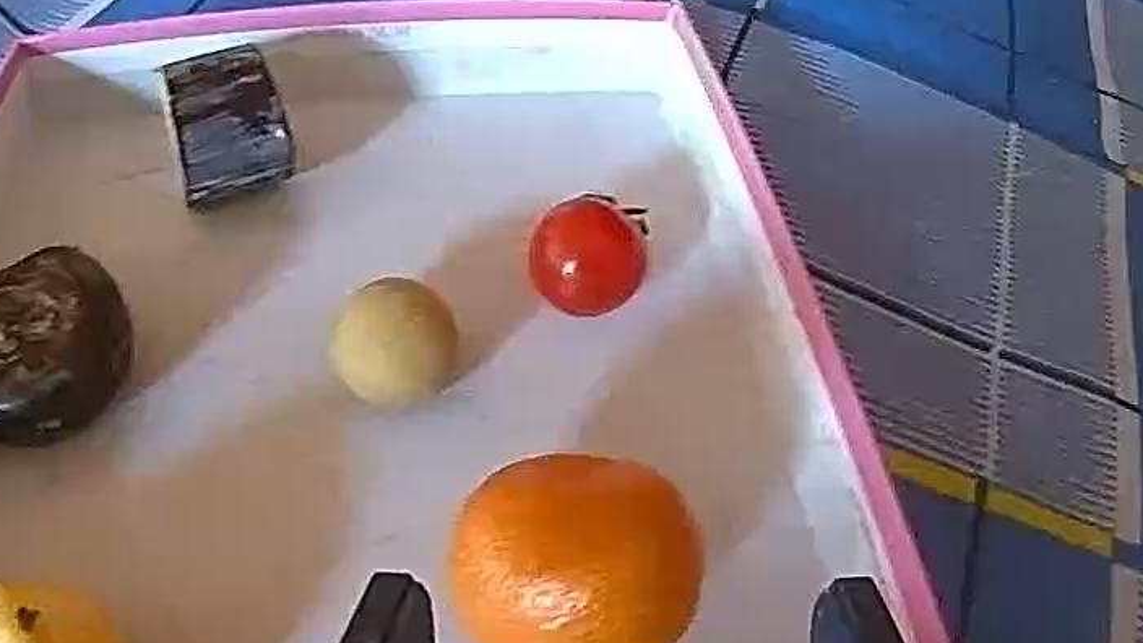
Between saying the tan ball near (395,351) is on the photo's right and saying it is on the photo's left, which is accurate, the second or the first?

The second.

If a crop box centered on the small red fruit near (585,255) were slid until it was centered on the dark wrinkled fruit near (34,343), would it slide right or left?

Left.

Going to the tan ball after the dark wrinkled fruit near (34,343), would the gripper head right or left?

Right.

